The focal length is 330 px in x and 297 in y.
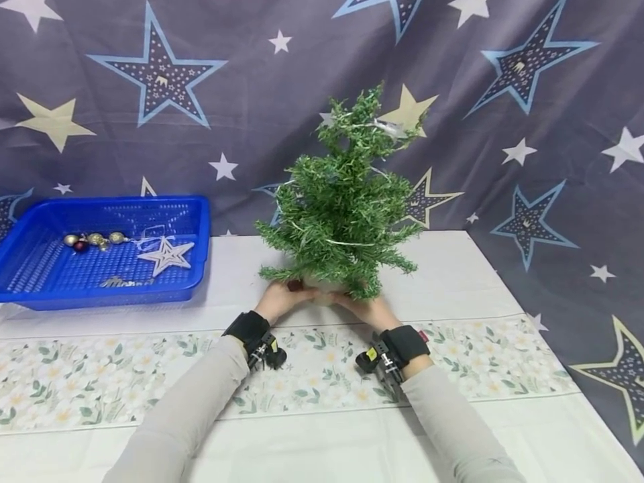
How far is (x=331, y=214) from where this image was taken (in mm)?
502

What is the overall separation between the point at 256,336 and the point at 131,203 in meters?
0.436

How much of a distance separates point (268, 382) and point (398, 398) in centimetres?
20.9

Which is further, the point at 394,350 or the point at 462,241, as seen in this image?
the point at 462,241

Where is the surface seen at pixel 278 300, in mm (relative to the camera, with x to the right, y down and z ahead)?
(-74, 111, 550)

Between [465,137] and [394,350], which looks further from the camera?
[465,137]

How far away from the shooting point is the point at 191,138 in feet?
1.934

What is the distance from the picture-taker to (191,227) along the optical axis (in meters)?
0.722

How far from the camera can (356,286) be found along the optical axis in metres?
0.524

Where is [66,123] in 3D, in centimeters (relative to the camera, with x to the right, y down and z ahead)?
(-42.6, -22.0, 51.8)

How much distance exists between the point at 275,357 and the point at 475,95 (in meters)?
0.572

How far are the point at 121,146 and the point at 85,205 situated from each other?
18.0 centimetres

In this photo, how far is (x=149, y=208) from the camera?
687 mm

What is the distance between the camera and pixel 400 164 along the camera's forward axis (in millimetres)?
632

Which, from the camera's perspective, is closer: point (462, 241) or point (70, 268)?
point (70, 268)

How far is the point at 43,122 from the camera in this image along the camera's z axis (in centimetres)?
50.6

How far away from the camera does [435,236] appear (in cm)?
83.5

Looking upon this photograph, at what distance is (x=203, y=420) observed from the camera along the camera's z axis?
0.404 m

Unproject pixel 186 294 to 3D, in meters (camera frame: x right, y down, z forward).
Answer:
(-0.259, 0.112, 0.613)

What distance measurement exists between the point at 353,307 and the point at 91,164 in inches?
23.16

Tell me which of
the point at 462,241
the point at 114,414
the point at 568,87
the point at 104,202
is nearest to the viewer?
the point at 114,414

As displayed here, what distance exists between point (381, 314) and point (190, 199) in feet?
1.517

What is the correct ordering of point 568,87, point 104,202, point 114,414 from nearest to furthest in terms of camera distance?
point 114,414 → point 568,87 → point 104,202
